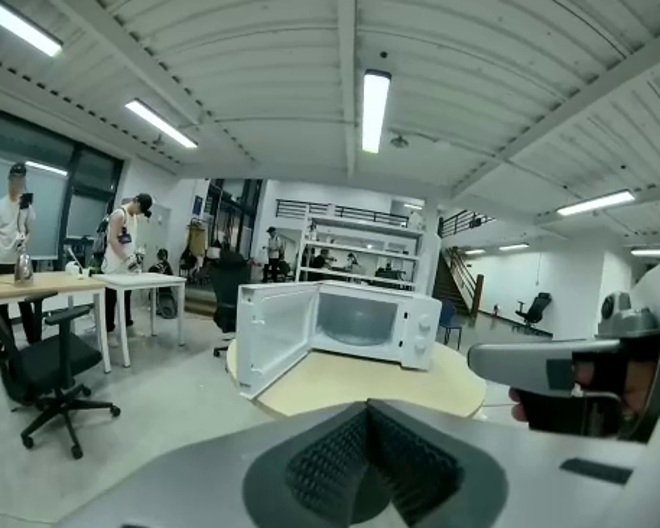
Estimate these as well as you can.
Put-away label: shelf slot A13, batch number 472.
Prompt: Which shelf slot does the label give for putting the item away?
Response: Slot A13

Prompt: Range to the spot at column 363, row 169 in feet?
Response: Approximately 12.4 feet.

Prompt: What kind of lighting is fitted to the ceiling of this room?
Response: Bright white strip lights

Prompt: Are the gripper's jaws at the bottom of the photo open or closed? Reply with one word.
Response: Closed

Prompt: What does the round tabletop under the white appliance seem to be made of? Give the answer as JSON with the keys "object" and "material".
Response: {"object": "round tabletop", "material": "wood or wood laminate"}

